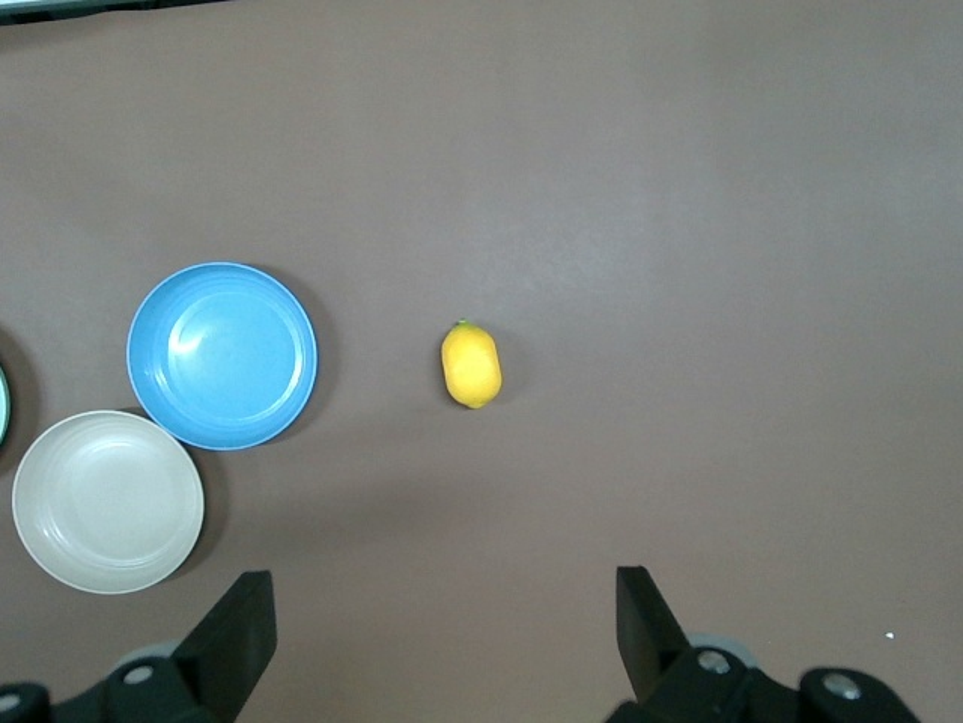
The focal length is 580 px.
wrist-cam vertical offset from the gripper axis to the lemon located at [470, 354]: 0.020 metres up
axial distance tip to the lemon located at [470, 354]: 0.426 metres
